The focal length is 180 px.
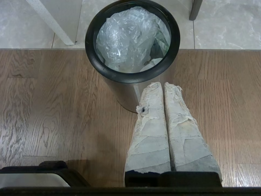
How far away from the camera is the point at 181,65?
0.703 m

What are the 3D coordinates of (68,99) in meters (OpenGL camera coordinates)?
(-0.246, -0.006, -0.727)

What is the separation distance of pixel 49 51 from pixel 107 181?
0.589 metres

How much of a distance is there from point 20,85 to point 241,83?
896 mm

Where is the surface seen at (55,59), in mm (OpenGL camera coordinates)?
(-318, 166, -785)

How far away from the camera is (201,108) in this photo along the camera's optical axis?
645 millimetres

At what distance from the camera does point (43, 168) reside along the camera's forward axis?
1.484 feet

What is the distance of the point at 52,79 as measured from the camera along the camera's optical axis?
0.760m

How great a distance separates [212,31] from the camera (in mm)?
727

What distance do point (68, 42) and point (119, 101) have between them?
37.1 centimetres

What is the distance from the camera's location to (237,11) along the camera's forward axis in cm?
73.8

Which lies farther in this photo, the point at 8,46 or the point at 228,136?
the point at 8,46

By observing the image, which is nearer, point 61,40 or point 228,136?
point 228,136

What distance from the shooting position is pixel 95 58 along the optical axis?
1.239 ft

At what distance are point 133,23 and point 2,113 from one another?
0.663 meters

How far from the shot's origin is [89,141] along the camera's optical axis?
0.671 metres

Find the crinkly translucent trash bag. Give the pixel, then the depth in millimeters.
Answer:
(127, 35), 384 millimeters

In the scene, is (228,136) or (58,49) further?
(58,49)
